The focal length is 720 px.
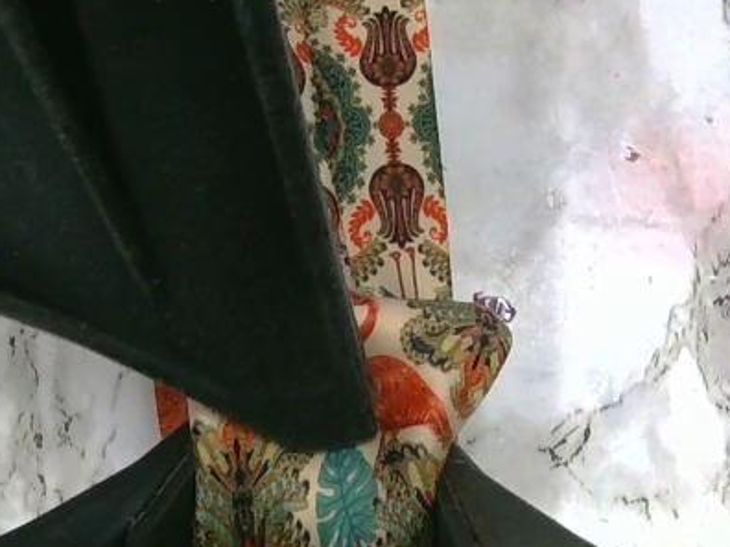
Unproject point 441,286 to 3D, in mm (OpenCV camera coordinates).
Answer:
(16, 3, 154)

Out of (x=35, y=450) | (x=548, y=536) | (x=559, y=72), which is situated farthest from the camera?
(x=559, y=72)

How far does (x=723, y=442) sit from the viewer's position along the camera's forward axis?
159mm

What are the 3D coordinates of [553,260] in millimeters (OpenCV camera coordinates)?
(43, -3, 165)

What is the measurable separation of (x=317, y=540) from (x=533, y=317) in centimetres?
7.8

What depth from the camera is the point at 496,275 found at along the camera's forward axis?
16.3cm

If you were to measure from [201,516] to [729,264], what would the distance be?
131 mm

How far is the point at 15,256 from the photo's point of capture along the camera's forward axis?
84mm

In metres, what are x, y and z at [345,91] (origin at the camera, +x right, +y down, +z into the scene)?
(-0.004, -0.039, 0.161)

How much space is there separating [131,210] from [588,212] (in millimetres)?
115

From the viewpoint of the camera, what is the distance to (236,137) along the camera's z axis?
3.22 inches

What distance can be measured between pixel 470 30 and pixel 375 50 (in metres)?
0.027

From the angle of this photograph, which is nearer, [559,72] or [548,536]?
[548,536]

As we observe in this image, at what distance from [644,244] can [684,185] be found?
1.8 centimetres

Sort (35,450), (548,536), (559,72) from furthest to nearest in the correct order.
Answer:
(559,72)
(35,450)
(548,536)

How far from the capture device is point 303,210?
87 millimetres

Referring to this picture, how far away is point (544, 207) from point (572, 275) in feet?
0.055

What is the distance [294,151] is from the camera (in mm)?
81

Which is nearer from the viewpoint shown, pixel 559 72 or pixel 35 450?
pixel 35 450

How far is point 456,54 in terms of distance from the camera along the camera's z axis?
174 mm

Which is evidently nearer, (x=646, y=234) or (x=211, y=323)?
(x=211, y=323)

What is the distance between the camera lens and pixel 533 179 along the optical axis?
16.9 cm

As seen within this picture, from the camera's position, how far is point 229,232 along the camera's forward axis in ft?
0.286
